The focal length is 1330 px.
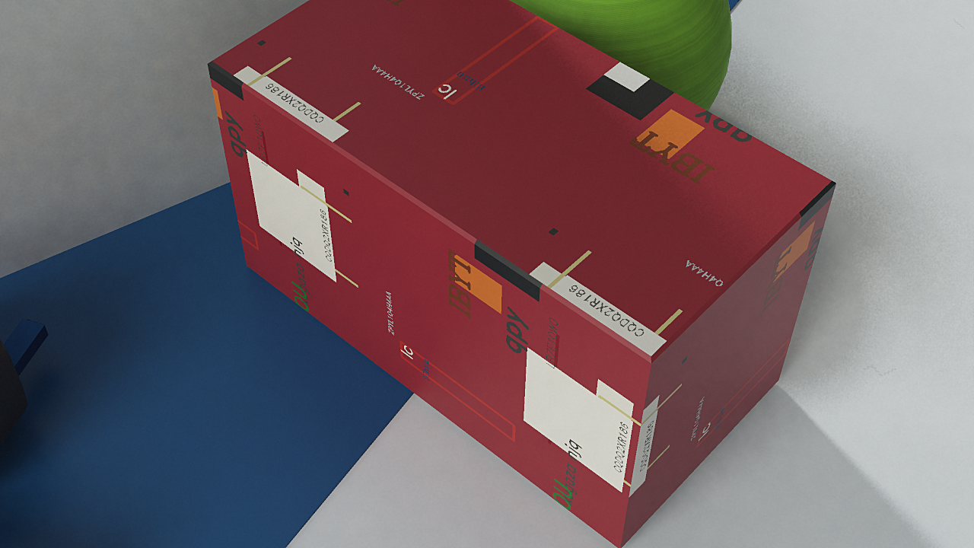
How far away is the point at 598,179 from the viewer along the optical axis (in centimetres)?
28.3

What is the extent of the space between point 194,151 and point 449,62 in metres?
0.095

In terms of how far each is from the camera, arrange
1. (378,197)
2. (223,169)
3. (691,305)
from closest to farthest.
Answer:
(691,305) → (378,197) → (223,169)

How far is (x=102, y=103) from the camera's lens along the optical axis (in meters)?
0.340

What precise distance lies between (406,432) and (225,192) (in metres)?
0.098

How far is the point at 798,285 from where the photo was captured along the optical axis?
304 mm

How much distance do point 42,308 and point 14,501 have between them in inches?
2.32

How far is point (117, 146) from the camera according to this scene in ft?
1.153

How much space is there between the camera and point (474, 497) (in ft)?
1.037

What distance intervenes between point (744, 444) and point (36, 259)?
194mm

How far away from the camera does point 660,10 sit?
0.338 m

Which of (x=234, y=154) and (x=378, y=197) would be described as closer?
(x=378, y=197)

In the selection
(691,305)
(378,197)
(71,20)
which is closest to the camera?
(691,305)

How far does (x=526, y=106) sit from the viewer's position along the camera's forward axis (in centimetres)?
29.8

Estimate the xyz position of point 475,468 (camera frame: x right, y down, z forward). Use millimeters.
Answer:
(-3, 47, 321)

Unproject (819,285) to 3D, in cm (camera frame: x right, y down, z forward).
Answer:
(9.0, 0.3, 36.0)

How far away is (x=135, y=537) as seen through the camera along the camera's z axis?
1.009 feet

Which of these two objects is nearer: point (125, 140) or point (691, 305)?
point (691, 305)

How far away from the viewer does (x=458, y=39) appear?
0.313 metres

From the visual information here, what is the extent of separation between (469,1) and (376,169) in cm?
6.1

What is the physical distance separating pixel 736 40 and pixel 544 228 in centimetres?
18.1

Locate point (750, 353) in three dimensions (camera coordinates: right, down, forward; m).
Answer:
(0.060, 0.018, 0.303)

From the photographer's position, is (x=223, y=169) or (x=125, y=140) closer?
(x=125, y=140)
